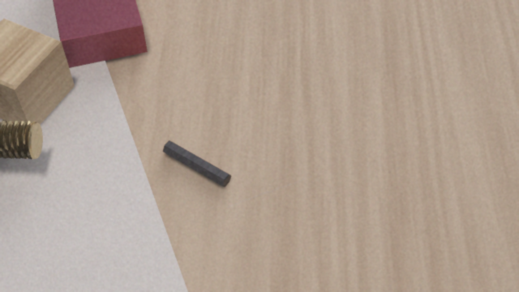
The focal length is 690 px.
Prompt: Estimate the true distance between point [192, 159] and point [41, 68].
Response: about 75 mm

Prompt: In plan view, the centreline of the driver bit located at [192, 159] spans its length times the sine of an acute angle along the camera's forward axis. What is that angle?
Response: about 34 deg

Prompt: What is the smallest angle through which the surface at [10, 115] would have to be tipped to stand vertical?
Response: about 0 deg

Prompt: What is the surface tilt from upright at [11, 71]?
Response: about 90 deg

